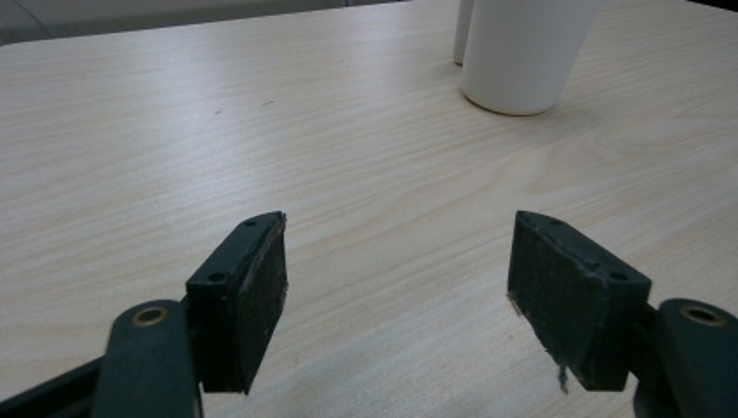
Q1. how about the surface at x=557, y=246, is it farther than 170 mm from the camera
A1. no

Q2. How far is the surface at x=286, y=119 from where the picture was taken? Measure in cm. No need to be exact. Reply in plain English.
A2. The distance from the camera to the surface at x=286, y=119 is 25 cm.

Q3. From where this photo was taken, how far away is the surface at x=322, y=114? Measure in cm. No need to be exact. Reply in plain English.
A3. In this image, the depth of the surface at x=322, y=114 is roughly 26 cm.

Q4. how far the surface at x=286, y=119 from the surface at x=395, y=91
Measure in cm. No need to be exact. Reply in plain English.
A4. The real-world distance between the surface at x=286, y=119 and the surface at x=395, y=91 is approximately 9 cm.

